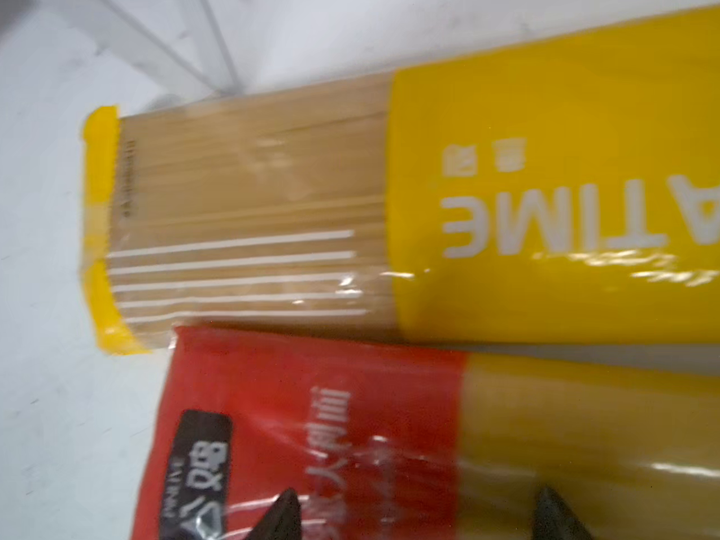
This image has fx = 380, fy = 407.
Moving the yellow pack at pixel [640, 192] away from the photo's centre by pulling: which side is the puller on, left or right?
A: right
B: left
A
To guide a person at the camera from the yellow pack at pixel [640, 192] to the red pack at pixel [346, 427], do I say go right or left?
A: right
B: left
B
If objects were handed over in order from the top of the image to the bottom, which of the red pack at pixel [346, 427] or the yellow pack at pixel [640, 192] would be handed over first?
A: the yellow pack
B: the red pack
A
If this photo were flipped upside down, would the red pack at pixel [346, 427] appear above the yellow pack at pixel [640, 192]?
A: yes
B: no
A
